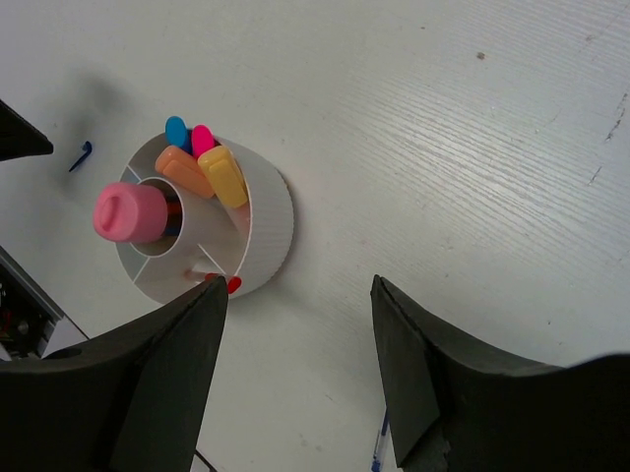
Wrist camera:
<question>How far does the camera sit from the spot at x=278, y=208?
A: 1.557 metres
B: 0.712 metres
C: 0.326 metres</question>
<answer>C</answer>
<question>What is the direct line distance between the spot at x=38, y=300 and the spot at x=119, y=57?
A: 0.345 metres
B: 1.417 metres
C: 2.870 metres
D: 0.699 metres</question>
<answer>A</answer>
<question>How long would a straight line from the spot at x=164, y=243 to the spot at x=539, y=261 be?
A: 0.146 metres
B: 0.073 metres
C: 0.289 metres</question>
<answer>C</answer>
<question>What's farther from the viewpoint: the spot at x=539, y=261 or the spot at x=38, y=300?
A: the spot at x=539, y=261
B: the spot at x=38, y=300</question>
<answer>B</answer>
